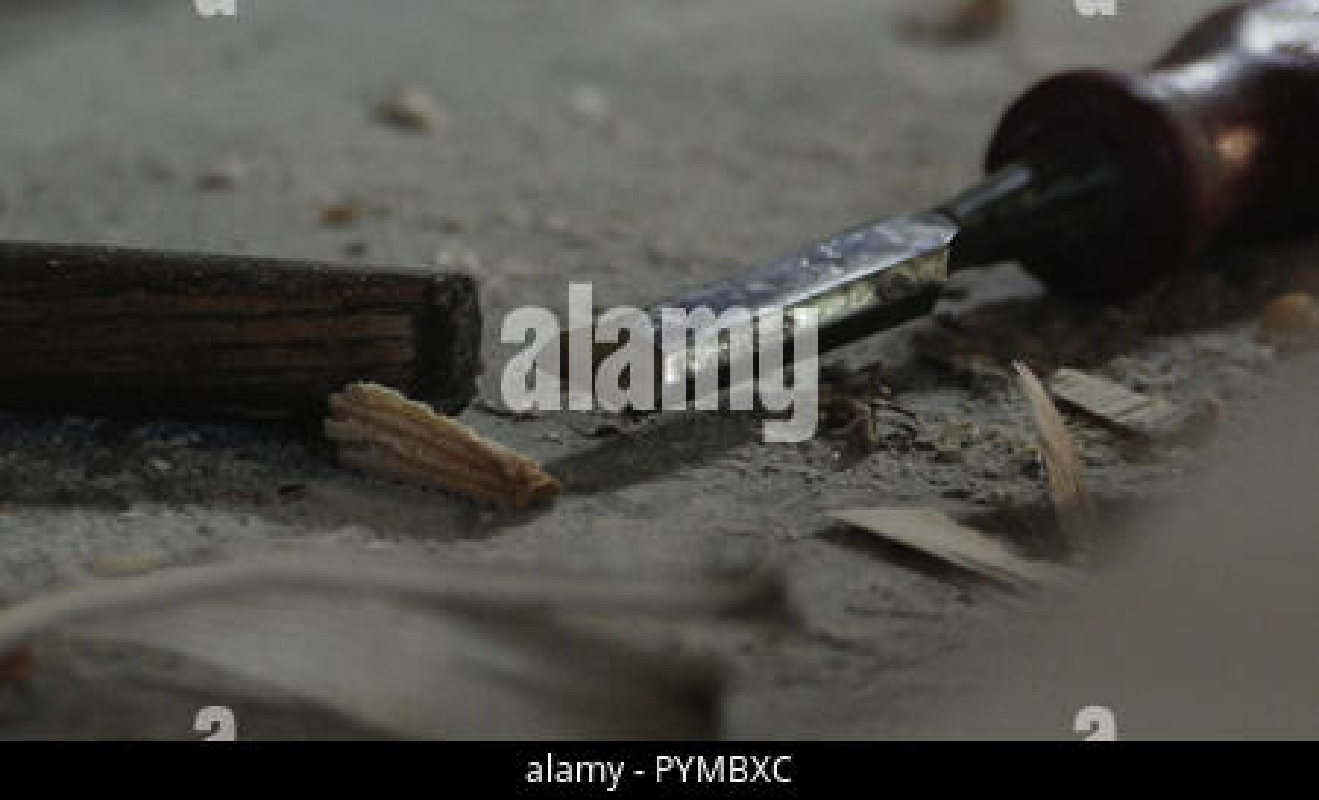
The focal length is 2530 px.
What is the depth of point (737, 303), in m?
0.42
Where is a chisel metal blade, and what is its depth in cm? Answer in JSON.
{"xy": [798, 285], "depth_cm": 42.8}
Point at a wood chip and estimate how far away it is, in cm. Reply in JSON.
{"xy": [954, 546], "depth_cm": 39.5}
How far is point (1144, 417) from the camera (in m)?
0.43
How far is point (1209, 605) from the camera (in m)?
0.36
